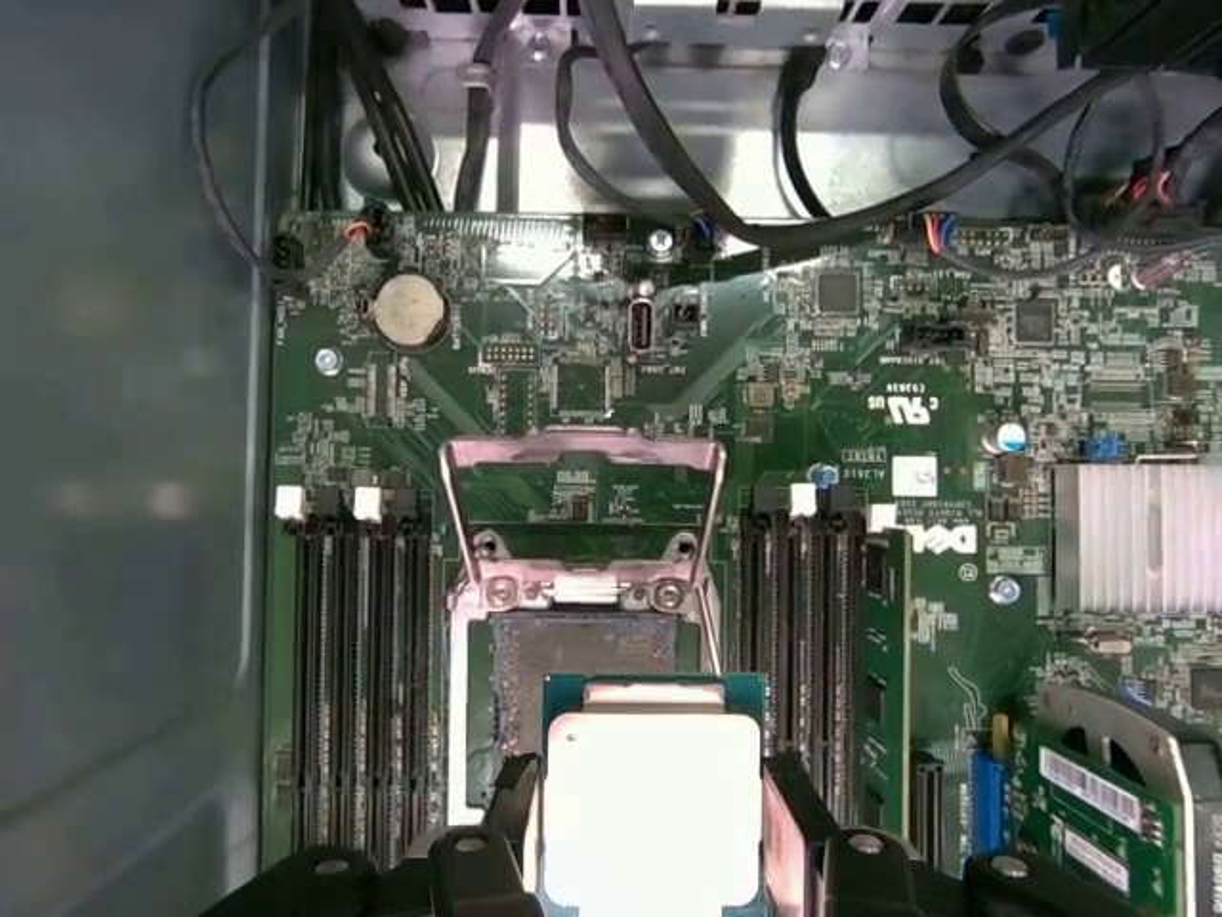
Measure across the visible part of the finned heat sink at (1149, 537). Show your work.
Real size ≈ 4.1 cm
Edge pixels: (1149, 467), (1149, 612)
Size in the image = 612 − 467 = 145 px
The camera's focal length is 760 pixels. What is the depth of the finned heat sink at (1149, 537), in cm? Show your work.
Distance from the camera = focal length × real size / size in the image = 760 × 4.1 / 145 = 21.5 cm
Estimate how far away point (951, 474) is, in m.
0.218
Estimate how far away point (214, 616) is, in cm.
19.0
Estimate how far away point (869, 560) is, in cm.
20.6
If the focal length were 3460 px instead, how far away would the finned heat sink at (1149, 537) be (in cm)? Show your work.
Distance from the camera = focal length × real size / size in the image = 3460 × 4.1 / 145 = 97.8 cm
